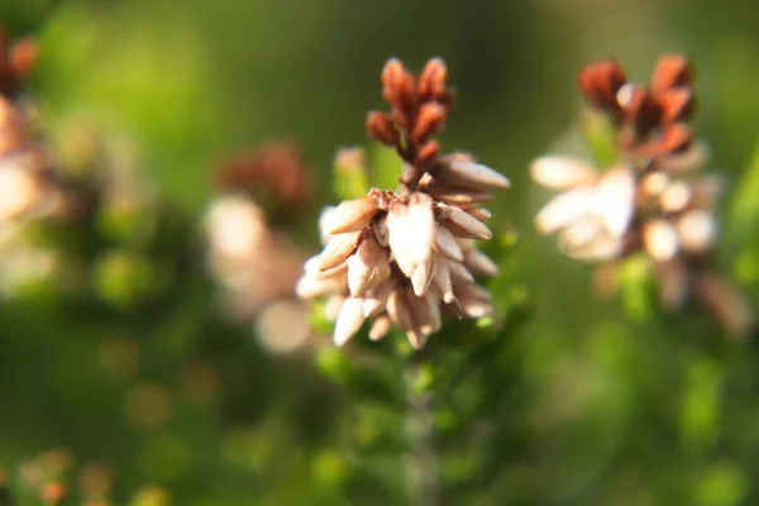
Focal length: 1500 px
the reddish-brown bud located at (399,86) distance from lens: 119 mm
